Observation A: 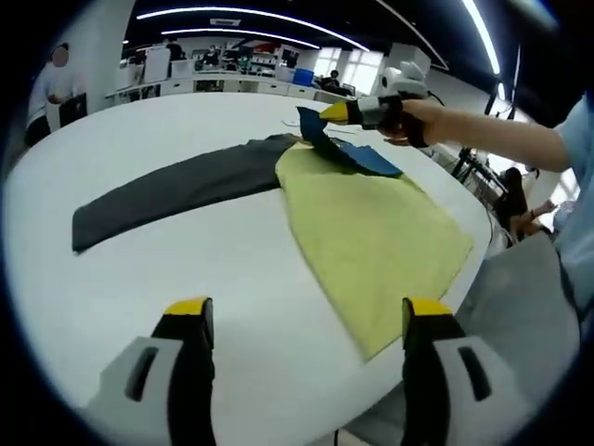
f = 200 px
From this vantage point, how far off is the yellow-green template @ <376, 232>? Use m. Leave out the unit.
0.255
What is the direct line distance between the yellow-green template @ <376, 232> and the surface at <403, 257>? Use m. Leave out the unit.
0.051
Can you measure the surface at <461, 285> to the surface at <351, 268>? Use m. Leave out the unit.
0.195
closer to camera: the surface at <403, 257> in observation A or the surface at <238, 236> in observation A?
surface at <238, 236> in observation A
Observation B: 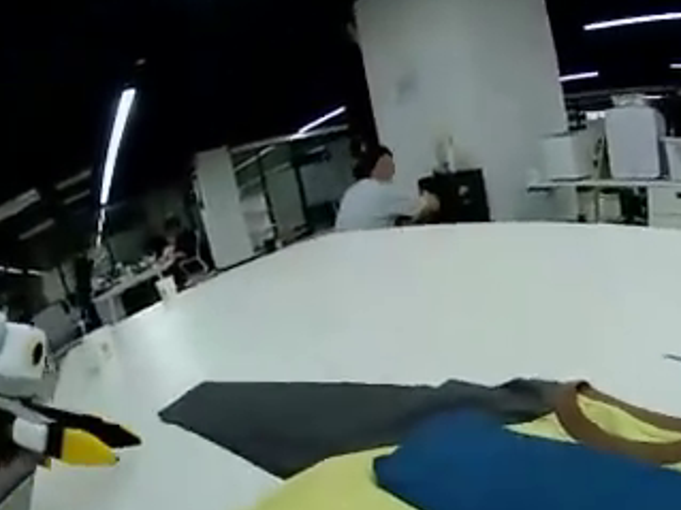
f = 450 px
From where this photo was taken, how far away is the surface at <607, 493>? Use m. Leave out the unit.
0.183
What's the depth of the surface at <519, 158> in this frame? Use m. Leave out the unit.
2.731
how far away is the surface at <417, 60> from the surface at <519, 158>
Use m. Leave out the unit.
0.986
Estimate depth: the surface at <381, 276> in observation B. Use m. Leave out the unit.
0.834
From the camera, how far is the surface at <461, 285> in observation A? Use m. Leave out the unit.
0.214
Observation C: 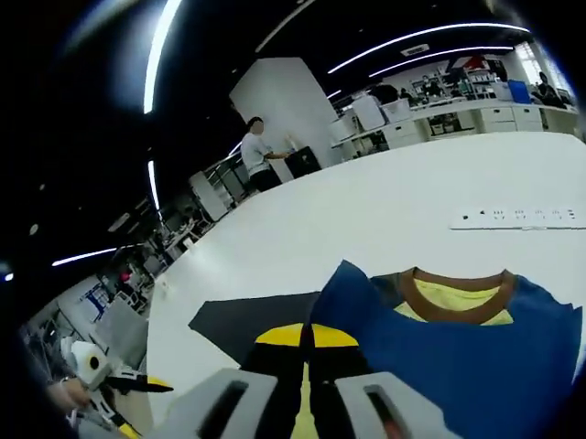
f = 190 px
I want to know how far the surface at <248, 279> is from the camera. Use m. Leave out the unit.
0.424
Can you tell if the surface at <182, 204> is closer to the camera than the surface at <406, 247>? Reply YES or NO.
NO
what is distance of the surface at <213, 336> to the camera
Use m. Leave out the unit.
0.299
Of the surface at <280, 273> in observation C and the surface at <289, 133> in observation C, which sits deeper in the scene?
surface at <289, 133> in observation C
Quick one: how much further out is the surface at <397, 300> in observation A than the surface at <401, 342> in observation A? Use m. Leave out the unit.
0.034
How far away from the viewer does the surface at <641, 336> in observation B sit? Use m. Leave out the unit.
0.357
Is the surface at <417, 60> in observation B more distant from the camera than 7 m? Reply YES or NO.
NO
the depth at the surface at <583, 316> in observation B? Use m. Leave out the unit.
0.435
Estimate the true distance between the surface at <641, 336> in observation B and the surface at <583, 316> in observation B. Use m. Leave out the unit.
0.081
